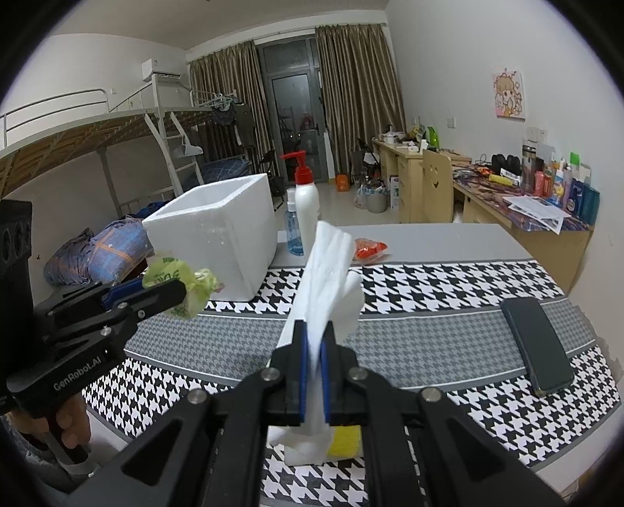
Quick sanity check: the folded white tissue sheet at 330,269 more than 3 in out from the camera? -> yes
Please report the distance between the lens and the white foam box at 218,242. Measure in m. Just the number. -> 0.307
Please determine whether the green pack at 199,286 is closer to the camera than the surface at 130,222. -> yes
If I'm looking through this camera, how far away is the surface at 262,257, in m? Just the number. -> 0.405
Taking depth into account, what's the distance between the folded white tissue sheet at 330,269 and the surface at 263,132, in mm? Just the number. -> 3917
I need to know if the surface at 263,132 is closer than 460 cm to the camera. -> yes
